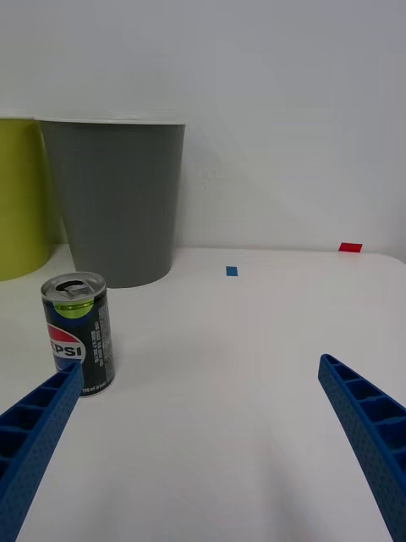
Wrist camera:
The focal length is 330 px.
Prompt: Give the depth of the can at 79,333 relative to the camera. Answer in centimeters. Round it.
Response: 27 centimeters

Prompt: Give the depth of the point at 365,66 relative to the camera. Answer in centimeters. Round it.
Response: 52 centimeters

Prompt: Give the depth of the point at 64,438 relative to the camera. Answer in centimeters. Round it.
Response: 26 centimeters

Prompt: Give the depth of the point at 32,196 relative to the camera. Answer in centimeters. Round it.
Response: 49 centimeters

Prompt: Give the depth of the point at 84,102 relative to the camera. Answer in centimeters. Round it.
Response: 54 centimeters

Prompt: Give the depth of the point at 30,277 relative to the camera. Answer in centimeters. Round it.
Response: 51 centimeters

